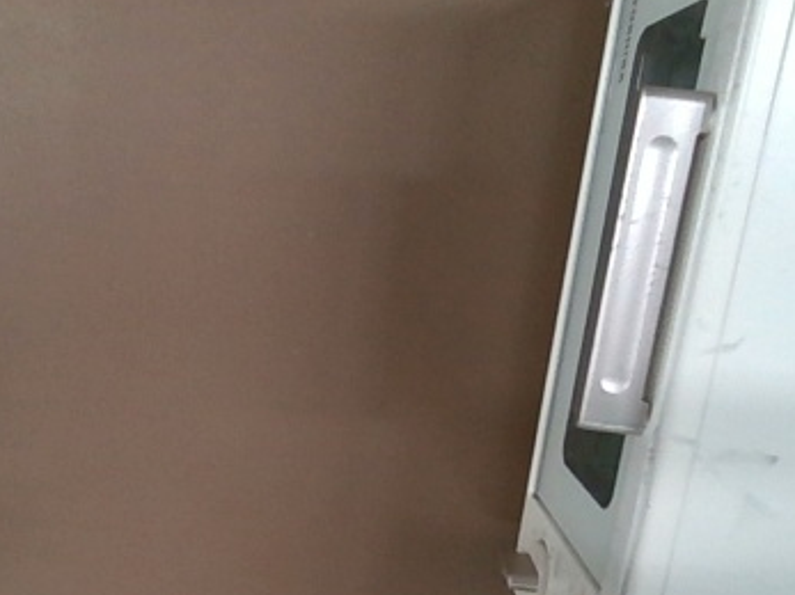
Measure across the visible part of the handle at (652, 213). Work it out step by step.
Real size ~ 13.2 cm
Edge pixels: (609, 430), (677, 89)
Apparent size = sqrt((677 - 609)**2 + (430 - 89)**2) = 348 px
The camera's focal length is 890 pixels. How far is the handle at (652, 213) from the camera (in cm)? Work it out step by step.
Depth = focal length * real size / apparent size = 890 * 13.2 / 348 = 33.8 cm
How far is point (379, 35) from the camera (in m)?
0.503
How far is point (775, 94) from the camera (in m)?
0.308
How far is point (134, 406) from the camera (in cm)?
55.9
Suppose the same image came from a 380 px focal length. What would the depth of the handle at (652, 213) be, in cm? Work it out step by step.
Depth = focal length * real size / apparent size = 380 * 13.2 / 348 = 14.4 cm
